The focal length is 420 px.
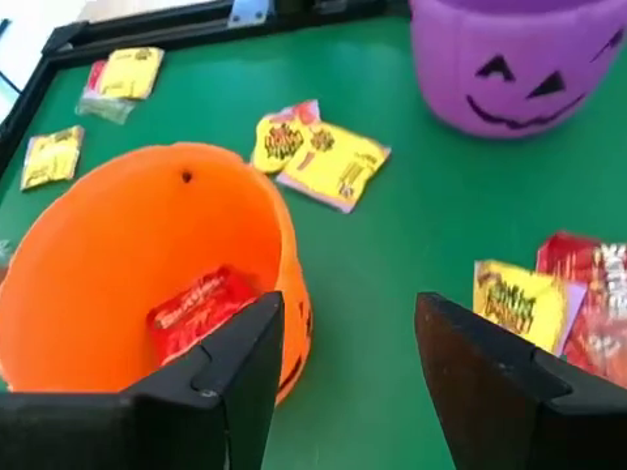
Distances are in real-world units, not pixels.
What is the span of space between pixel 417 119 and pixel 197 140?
233mm

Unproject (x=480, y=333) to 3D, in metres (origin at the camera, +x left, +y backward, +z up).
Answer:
(-0.031, -0.080, -0.018)

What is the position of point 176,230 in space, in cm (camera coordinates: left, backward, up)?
(10.5, -32.2, 0.4)

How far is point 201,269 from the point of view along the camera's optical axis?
0.352 meters

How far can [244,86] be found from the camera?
491mm

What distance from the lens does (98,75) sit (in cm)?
55.1

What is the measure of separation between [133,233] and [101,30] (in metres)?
0.453

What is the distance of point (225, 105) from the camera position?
0.483 metres

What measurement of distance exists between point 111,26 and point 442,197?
53.7 cm

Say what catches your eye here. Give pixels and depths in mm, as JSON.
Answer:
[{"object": "orange bucket", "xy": [150, 287], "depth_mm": 336}]

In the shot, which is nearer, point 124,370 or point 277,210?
point 277,210

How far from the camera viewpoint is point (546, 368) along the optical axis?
66 millimetres

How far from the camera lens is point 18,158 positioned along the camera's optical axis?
51.6 centimetres

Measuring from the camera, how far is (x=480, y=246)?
1.102 feet

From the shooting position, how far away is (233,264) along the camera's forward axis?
0.347 meters

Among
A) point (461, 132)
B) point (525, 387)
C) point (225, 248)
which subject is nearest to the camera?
point (525, 387)

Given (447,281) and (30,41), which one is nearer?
(447,281)

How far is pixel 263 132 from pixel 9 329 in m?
0.278
